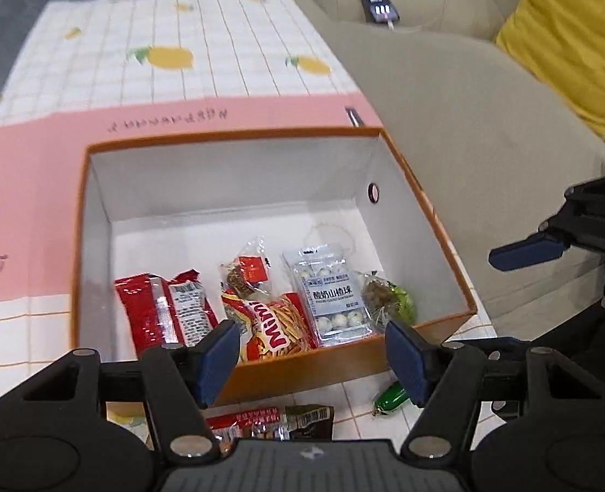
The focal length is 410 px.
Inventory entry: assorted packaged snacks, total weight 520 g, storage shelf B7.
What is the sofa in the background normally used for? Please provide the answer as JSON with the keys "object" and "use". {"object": "sofa", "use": "sitting or resting"}
I want to know how far the beige sofa seen at <419, 86> is from point <224, 247>. [centimeters] Reply in plain English. They're about 49.9 cm apart.
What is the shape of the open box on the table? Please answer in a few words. Rectangular
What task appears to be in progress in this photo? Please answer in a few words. Moving packaged snacks into or out of a box
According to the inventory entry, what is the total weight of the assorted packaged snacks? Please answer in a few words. 520 g
